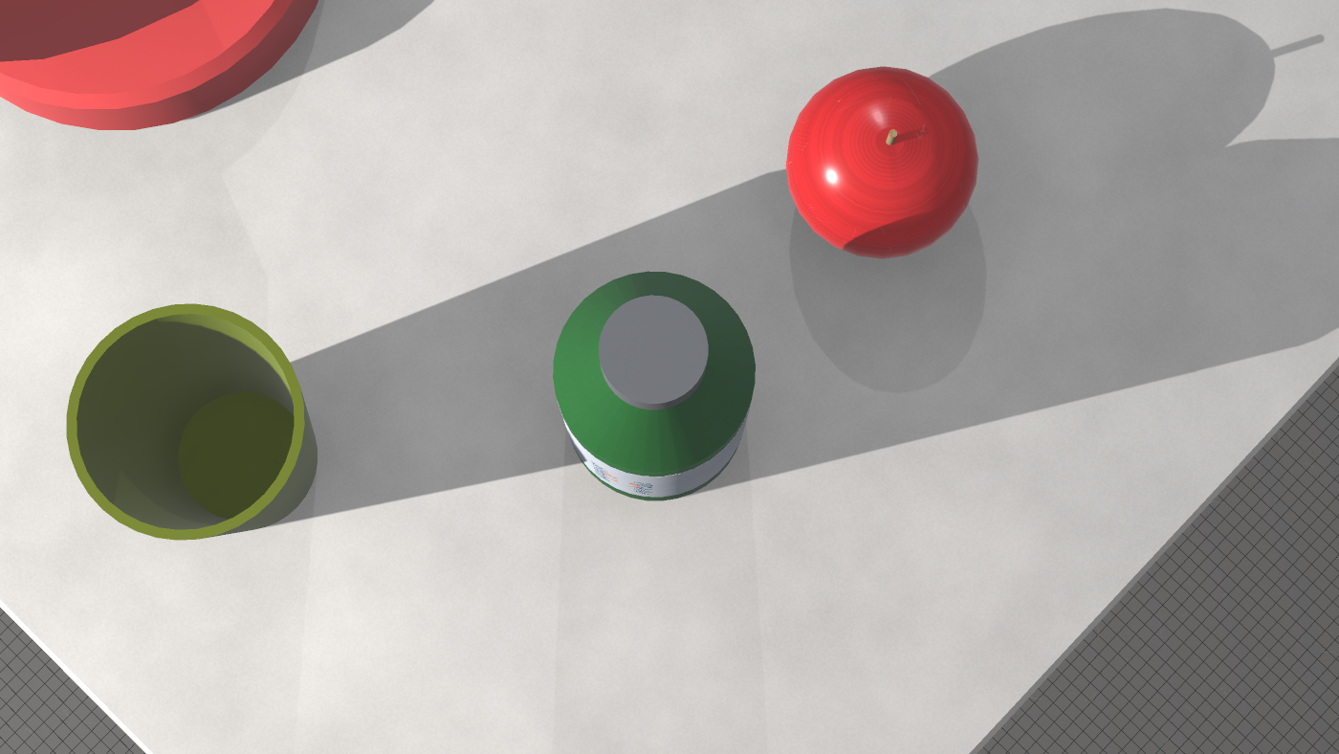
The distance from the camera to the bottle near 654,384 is 64 cm.
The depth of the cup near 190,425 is 77 cm.
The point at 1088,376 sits 77 cm from the camera.
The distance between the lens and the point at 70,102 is 75 cm.
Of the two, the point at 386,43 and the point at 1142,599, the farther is the point at 1142,599.
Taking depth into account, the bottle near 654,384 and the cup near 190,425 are 20 cm apart.
